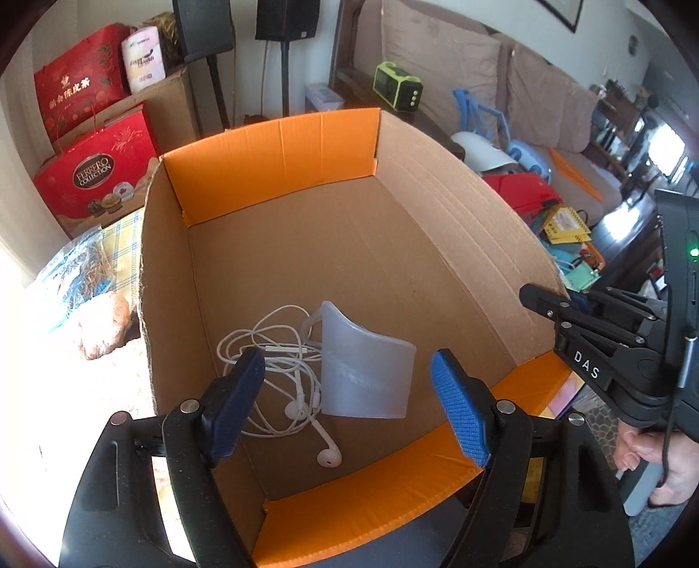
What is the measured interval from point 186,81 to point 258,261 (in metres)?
0.66

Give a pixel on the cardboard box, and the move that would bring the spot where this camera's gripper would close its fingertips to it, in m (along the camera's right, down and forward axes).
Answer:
(459,227), offset (0.107, -0.086, 0.108)

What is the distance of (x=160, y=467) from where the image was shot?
0.350ft

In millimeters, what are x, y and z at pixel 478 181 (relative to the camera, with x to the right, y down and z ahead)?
(113, -87, 202)

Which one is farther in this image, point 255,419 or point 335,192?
point 335,192

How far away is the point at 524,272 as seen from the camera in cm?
18.5

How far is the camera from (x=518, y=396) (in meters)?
0.13

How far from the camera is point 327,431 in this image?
173 millimetres

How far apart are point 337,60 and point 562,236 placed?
930 millimetres

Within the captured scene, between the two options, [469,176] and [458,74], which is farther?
[458,74]

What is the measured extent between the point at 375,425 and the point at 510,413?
13.4 cm

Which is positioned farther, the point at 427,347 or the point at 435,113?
the point at 435,113

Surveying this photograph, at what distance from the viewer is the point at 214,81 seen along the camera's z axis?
1.822ft

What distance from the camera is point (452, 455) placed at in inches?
4.38

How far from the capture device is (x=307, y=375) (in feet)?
0.63

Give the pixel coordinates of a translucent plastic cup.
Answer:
(367, 375)

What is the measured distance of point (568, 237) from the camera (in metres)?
0.47

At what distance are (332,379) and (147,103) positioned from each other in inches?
26.59

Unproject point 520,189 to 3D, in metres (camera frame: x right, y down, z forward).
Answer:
(0.255, -0.135, 0.321)
